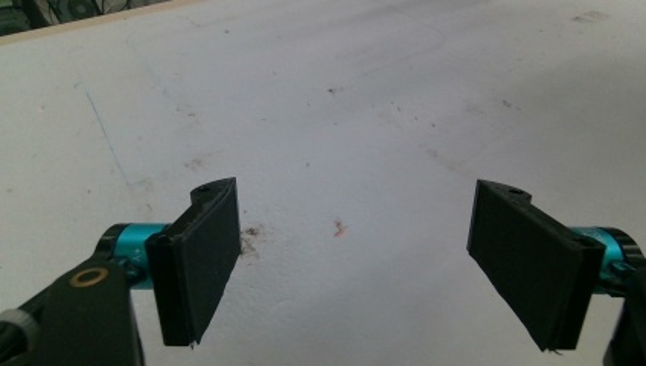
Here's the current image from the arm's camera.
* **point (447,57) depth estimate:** 13.8 inches.
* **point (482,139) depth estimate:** 10.0 inches.
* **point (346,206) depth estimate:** 8.0 inches.
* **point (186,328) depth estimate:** 2.8 inches.
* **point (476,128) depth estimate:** 10.4 inches.
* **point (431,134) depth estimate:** 10.1 inches.
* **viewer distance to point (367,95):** 11.5 inches.
